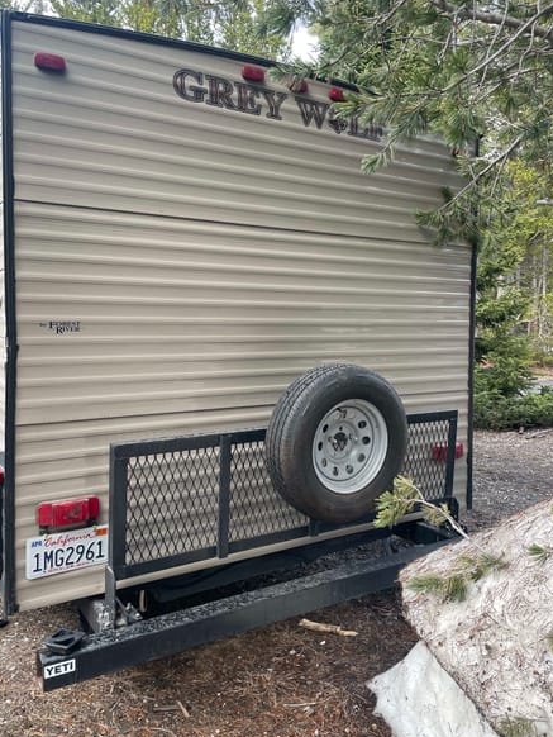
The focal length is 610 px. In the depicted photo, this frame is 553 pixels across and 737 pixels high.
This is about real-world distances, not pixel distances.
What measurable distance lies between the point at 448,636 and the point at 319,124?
264cm

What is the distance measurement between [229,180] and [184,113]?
38cm

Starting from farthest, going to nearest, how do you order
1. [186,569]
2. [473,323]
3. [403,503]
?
[473,323] > [186,569] > [403,503]

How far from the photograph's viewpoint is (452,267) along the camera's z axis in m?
4.06

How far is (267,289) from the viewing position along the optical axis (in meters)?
3.25

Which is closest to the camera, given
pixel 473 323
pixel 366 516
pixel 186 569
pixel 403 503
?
pixel 403 503

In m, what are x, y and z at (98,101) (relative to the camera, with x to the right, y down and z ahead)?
(-0.80, -1.20, 2.71)

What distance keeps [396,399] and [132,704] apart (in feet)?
6.29

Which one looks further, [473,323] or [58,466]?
[473,323]

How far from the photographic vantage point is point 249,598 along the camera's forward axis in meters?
2.74

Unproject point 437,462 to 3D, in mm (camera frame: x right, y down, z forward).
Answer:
(984, 577, 3749)

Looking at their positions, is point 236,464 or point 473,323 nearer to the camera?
point 236,464

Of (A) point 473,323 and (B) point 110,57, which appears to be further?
(A) point 473,323

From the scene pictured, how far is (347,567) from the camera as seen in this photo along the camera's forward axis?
3.10 meters

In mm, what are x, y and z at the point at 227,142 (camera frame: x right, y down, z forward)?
(-251, -1146, 3070)

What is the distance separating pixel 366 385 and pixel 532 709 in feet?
5.02

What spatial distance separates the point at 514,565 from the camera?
236cm

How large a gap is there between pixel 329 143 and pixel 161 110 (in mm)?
1028

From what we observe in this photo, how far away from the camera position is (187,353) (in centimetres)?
301

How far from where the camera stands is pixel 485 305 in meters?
9.15

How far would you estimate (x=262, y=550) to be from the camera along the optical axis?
10.3ft

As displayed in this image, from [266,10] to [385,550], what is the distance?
3.87 meters

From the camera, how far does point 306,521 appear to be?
330 centimetres
